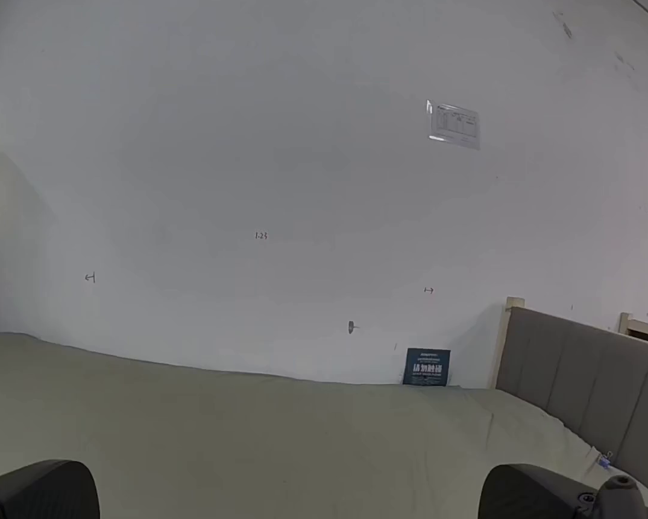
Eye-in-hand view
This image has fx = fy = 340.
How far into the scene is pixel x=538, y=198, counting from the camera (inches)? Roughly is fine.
About 49 in from the camera.
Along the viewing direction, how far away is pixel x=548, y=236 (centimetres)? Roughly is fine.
I'd say 125 cm.
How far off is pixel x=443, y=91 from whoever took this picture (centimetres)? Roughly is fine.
Estimated at 121 cm.
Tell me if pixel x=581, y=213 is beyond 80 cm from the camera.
yes
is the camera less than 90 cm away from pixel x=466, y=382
no
